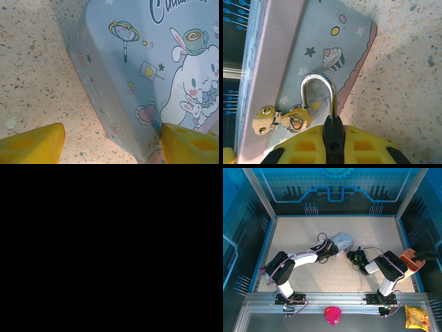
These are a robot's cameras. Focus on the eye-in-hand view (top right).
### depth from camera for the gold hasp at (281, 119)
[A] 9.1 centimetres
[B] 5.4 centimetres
[A] 9.1 centimetres

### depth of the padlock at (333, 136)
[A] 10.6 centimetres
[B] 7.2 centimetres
[B] 7.2 centimetres

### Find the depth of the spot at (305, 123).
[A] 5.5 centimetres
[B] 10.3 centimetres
[B] 10.3 centimetres

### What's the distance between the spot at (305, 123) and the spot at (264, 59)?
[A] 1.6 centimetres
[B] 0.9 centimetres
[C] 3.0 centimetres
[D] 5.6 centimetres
[D] 5.6 centimetres

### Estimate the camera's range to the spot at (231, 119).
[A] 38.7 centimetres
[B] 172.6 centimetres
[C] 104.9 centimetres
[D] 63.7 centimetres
[D] 63.7 centimetres

